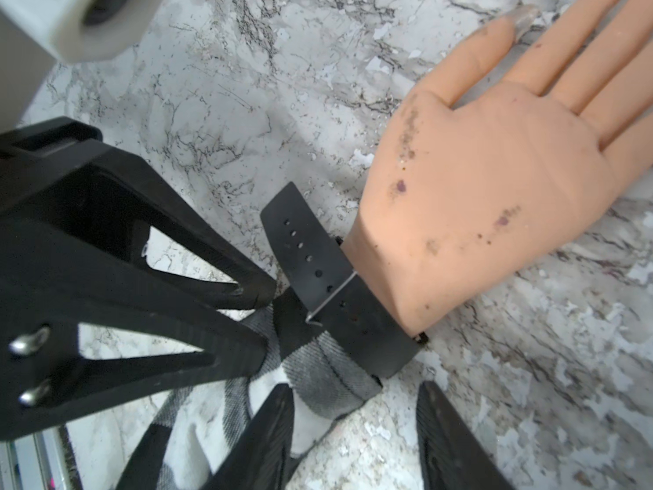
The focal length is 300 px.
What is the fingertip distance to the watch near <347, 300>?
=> 0.030 m.
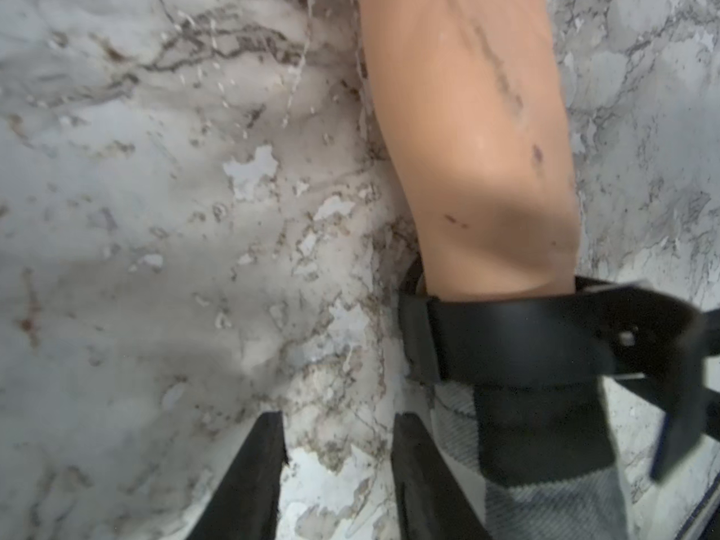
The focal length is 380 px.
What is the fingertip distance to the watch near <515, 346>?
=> 0.049 m.
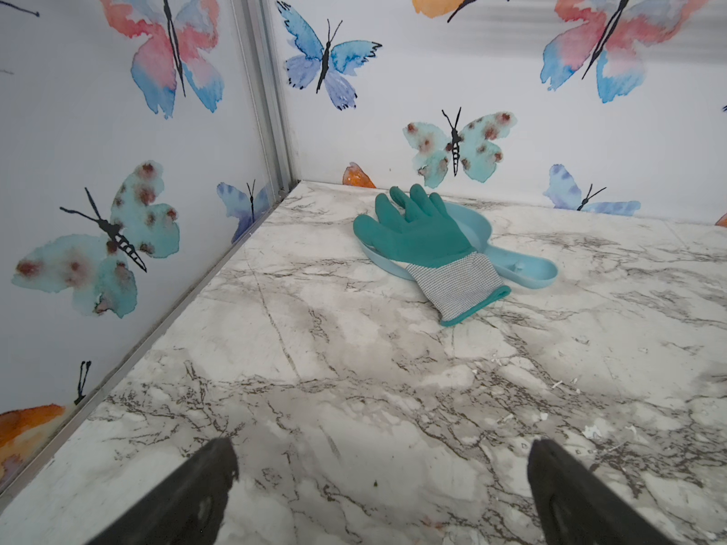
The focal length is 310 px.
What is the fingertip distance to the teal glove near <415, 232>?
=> 0.253 m.
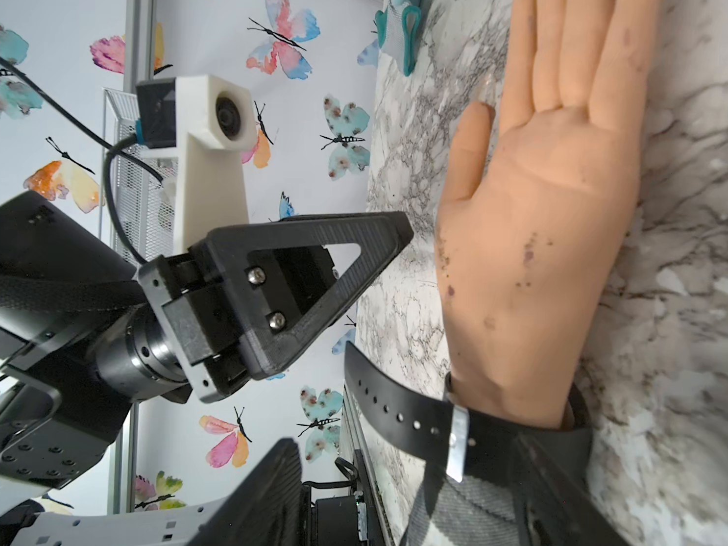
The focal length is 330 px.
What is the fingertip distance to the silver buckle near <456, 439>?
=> 0.024 m.
